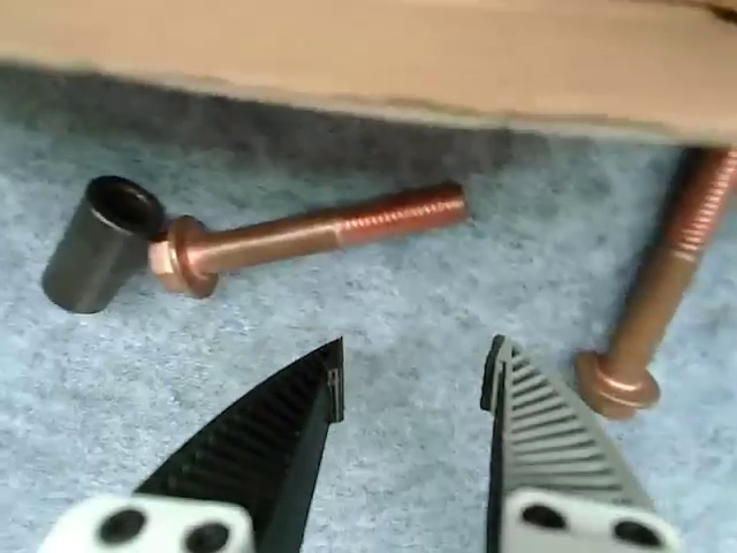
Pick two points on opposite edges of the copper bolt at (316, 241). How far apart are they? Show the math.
Real size ≈ 7.4 cm
Opposite edges: (150, 262), (452, 224)
Apparent size = sqrt((452 - 150)^2 + (262 - 224)^2) = 304 px
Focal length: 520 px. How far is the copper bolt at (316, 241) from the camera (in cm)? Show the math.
Distance = focal length * real size / apparent size = 520 * 7.4 / 304 = 12.7 cm
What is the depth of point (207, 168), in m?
0.121
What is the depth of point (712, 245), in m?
0.115
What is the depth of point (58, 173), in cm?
12.6
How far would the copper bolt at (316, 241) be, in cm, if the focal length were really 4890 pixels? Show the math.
Distance = focal length * real size / apparent size = 4890 * 7.4 / 304 = 119.0 cm
